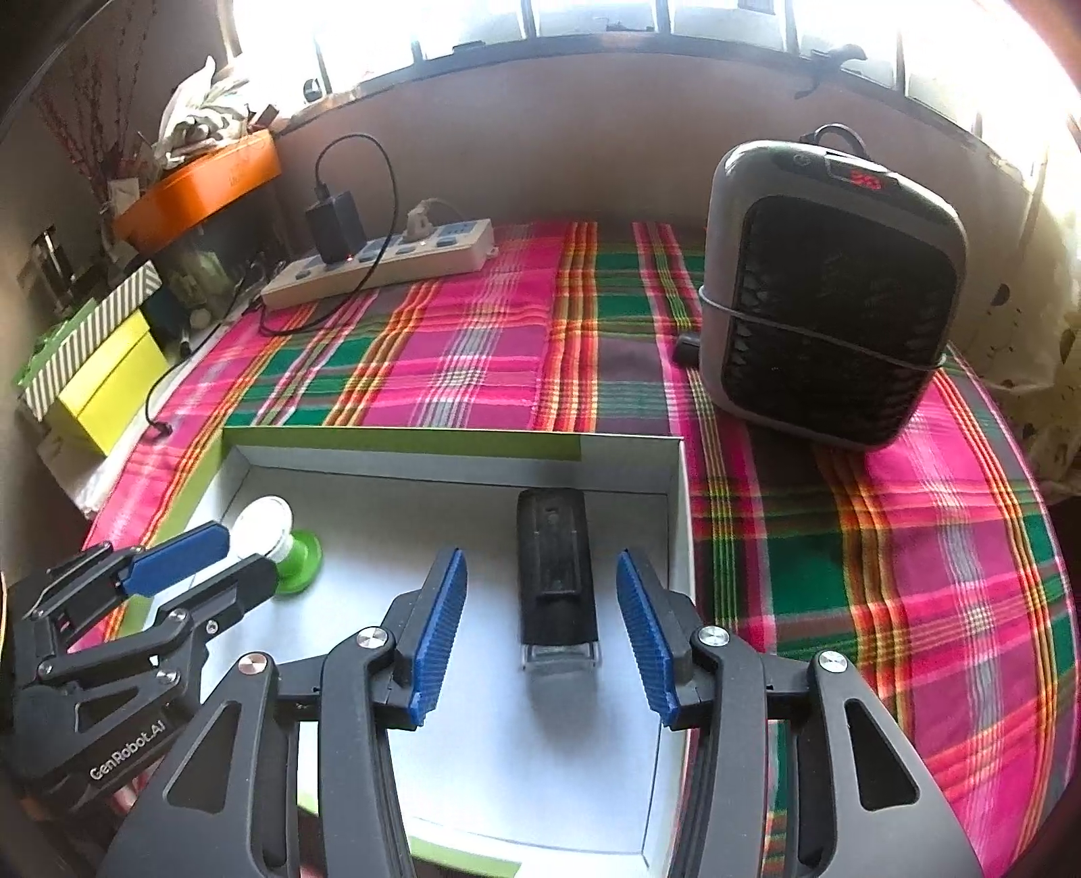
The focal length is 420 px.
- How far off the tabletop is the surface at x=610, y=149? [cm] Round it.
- It's 8 cm up.
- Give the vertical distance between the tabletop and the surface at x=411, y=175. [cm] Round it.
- It's 7 cm up.
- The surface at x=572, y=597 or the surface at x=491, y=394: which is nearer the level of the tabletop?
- The surface at x=491, y=394 is lower.
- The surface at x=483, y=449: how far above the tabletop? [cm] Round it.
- It's 3 cm up.
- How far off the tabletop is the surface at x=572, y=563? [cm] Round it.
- Its height is 2 cm.
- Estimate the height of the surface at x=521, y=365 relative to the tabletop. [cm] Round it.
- It's 0 cm up.
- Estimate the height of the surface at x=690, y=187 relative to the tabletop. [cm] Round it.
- It's 4 cm up.
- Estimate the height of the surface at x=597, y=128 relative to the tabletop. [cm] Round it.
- Its height is 10 cm.
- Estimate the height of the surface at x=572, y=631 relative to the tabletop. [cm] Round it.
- Its height is 2 cm.
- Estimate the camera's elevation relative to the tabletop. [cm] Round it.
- It's 15 cm up.
